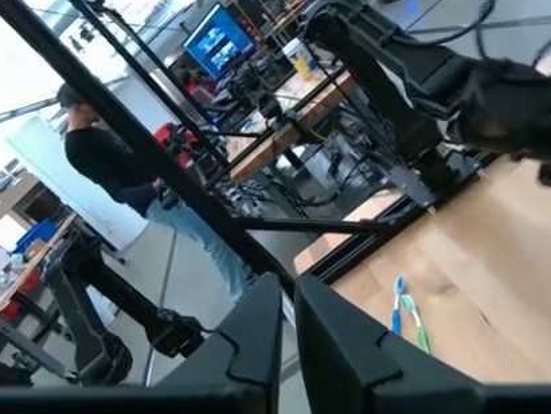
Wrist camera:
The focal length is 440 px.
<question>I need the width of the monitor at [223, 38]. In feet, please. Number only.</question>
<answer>1.2</answer>
